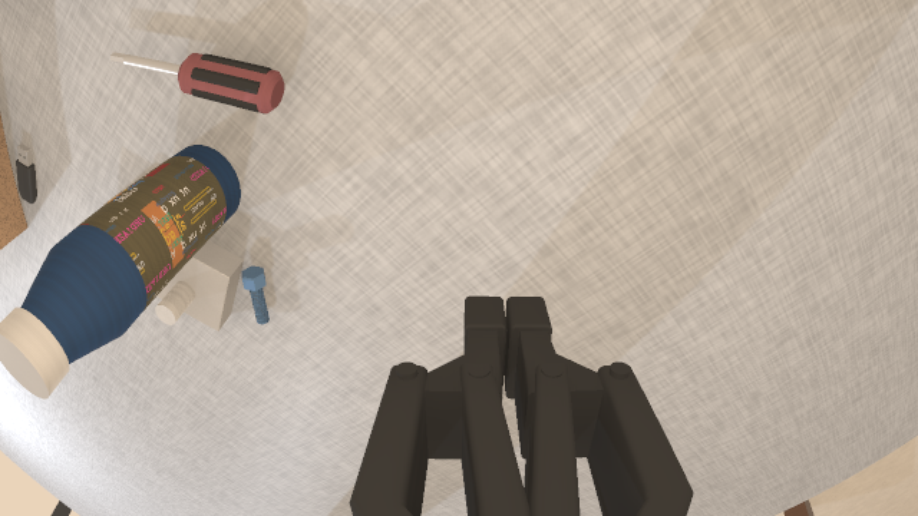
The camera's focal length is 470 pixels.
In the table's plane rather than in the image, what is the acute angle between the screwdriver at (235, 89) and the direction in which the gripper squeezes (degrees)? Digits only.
17

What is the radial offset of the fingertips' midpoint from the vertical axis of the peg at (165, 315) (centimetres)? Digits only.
18

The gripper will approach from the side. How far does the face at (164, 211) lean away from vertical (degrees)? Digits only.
0

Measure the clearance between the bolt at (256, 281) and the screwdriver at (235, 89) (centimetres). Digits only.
9

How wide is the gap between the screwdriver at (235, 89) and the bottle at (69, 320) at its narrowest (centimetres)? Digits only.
3

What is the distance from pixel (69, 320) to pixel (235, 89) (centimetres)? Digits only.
11

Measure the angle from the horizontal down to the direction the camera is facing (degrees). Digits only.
56

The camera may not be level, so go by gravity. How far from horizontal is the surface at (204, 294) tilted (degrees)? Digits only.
0

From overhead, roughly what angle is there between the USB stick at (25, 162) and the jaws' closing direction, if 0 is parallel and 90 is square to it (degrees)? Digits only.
65

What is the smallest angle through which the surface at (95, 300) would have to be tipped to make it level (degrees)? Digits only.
71

